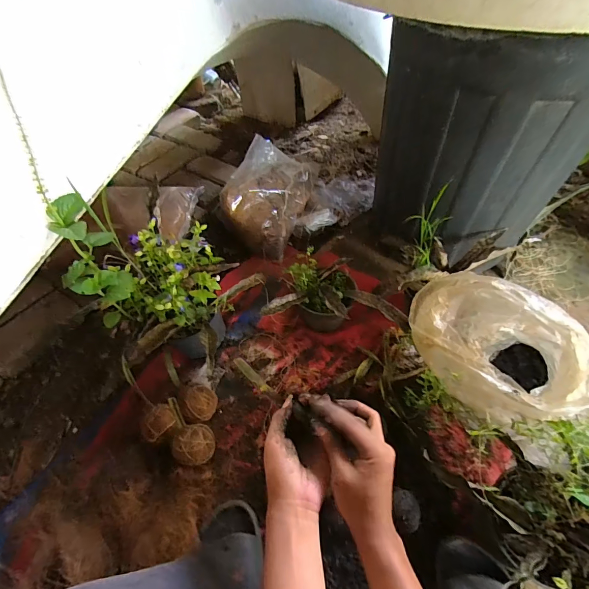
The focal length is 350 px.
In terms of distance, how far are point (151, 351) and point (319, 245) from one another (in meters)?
0.572

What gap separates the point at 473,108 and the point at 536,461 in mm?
579

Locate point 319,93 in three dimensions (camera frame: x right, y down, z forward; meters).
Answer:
(0.101, -0.808, 1.404)

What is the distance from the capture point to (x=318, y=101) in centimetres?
143.7

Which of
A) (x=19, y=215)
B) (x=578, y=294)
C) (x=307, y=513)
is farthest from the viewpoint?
(x=578, y=294)

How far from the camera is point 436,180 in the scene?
2.265ft

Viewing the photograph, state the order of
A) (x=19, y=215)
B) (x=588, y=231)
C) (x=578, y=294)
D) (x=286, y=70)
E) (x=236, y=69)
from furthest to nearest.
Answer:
(x=236, y=69)
(x=286, y=70)
(x=588, y=231)
(x=578, y=294)
(x=19, y=215)

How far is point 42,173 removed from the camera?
1.545ft

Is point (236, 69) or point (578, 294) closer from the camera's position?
point (578, 294)

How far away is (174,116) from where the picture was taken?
1395 millimetres

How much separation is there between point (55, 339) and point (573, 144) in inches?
44.07

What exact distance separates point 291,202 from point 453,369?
61.2 cm

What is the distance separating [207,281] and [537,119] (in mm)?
594

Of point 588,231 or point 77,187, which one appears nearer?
point 77,187

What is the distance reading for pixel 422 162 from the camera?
0.691 metres

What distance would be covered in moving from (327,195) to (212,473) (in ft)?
2.633

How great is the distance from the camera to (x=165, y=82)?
609 mm

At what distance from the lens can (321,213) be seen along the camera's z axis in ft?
3.236

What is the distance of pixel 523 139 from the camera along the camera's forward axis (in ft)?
1.919

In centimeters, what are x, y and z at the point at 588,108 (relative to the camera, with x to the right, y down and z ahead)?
(45.9, -29.1, 54.6)

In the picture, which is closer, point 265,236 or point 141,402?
point 141,402

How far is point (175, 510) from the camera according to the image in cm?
54.0

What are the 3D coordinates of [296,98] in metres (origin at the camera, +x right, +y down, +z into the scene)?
(0.007, -0.746, 1.333)
